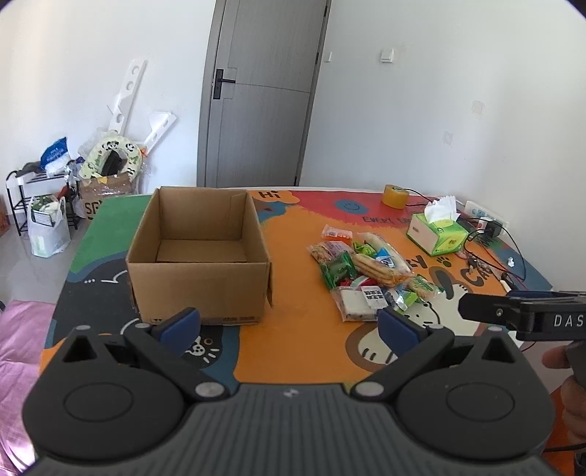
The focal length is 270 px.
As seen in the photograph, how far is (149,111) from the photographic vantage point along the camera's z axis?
5.178 feet

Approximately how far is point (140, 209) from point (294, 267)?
14.43 inches

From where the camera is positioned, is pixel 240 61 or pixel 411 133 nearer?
pixel 411 133

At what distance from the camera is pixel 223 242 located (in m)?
0.464

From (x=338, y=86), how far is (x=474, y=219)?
135.4 centimetres

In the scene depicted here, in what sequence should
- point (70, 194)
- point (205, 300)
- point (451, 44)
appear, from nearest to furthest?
point (205, 300) < point (451, 44) < point (70, 194)

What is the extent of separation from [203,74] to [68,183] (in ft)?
3.956

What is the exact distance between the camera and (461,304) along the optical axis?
162mm

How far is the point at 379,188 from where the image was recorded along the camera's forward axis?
1416mm

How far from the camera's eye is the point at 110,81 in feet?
4.364

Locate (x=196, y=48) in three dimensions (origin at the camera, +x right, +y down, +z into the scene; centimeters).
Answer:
(-64.9, -137.0, 145.6)

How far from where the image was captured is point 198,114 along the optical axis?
5.694ft

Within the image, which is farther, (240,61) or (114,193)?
(240,61)

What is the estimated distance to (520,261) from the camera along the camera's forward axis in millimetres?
636

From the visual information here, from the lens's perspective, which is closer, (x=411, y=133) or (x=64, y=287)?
(x=64, y=287)

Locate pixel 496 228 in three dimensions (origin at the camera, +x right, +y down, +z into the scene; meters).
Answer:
(0.673, -0.054, 0.702)

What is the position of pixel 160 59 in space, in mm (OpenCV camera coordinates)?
(-889, -1281, 1400)

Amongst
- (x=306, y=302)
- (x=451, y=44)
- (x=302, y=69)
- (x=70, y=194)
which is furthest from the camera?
(x=302, y=69)

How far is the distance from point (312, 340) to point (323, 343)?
0.57 inches

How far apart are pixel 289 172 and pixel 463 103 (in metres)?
1.628

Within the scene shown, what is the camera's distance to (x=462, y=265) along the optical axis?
1.801 feet

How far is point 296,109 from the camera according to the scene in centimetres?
199.3

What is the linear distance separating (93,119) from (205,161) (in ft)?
3.185
